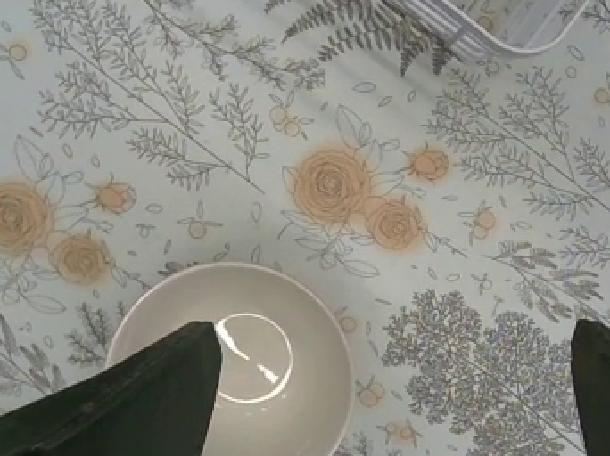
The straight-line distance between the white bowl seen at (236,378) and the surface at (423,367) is eleven centimetres.
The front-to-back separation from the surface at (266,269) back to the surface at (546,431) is six centimetres.
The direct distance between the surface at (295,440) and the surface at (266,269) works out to ten centimetres.
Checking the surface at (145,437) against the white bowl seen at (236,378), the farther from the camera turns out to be the white bowl seen at (236,378).
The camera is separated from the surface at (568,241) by thirty-nine centimetres.
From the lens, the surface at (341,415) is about thirty-four centimetres away.
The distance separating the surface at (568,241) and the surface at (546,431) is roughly eleven centimetres.
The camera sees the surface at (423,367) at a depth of thirty-nine centimetres.
